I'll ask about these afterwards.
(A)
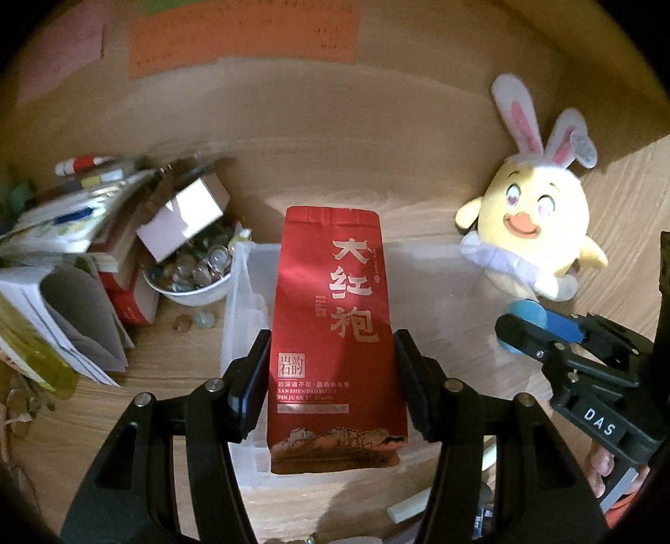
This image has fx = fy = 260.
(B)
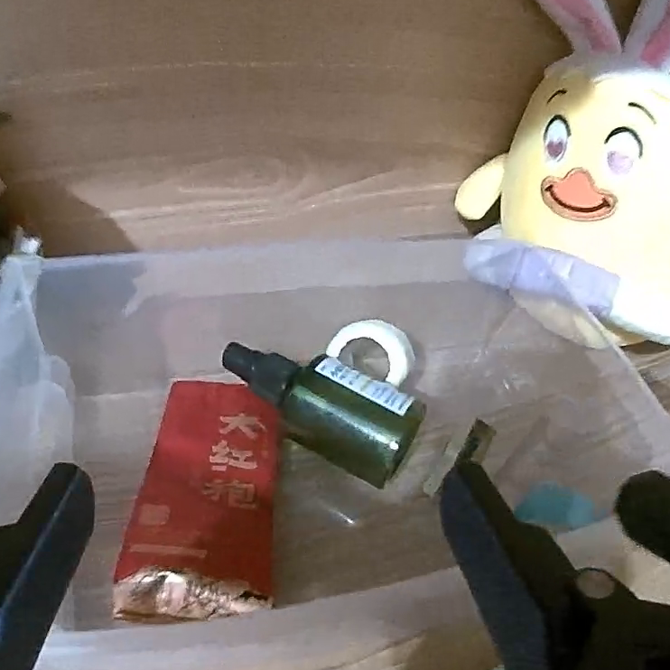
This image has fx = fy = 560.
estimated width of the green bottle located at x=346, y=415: 0.040 meters
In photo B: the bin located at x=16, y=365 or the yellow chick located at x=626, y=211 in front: the bin
